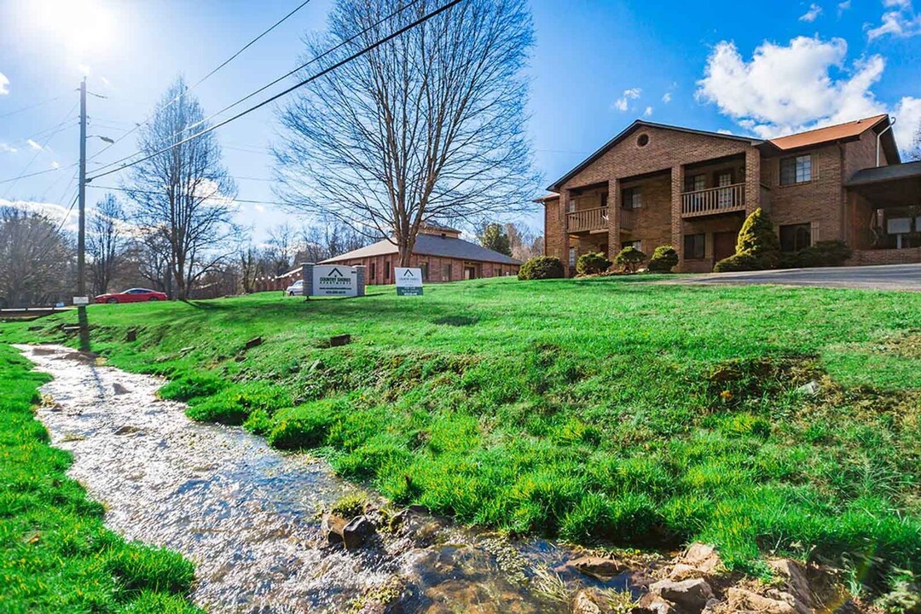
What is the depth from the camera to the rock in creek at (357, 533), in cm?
332.0
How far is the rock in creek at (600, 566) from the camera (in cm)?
283.4
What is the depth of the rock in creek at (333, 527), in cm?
344.1
